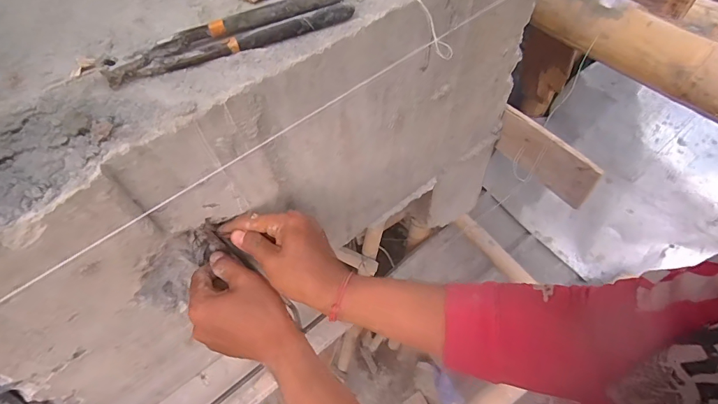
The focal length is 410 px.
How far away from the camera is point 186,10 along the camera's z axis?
396 mm

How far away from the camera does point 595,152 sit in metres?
1.385

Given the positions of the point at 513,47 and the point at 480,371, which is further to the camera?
the point at 513,47

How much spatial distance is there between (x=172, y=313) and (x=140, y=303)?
0.163 feet

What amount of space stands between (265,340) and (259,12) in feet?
0.972

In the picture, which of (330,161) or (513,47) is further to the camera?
(513,47)

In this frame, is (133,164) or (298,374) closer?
(133,164)

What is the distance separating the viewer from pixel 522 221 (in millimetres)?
1663

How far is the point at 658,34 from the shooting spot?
708 millimetres

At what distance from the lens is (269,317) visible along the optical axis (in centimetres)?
38.7

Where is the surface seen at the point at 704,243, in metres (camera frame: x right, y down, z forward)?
(1.042, 0.125, 1.277)

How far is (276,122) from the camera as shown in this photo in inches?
15.17

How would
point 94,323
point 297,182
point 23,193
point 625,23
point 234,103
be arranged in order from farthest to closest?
point 625,23 → point 297,182 → point 94,323 → point 234,103 → point 23,193

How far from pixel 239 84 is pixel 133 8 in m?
0.171

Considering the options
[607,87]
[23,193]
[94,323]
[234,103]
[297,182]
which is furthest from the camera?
[607,87]

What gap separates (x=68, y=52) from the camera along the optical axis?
36.7 cm

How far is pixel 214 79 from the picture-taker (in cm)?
34.0

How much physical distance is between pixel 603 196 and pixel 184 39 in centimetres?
140.3

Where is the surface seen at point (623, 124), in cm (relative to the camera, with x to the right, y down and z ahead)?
(84.4, -24.7, 134.3)

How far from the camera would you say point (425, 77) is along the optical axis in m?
0.500

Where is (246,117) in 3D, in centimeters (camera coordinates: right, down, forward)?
(-9.8, -7.4, 35.7)

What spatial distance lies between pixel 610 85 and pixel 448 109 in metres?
1.059

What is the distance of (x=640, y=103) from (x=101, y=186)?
143.9cm
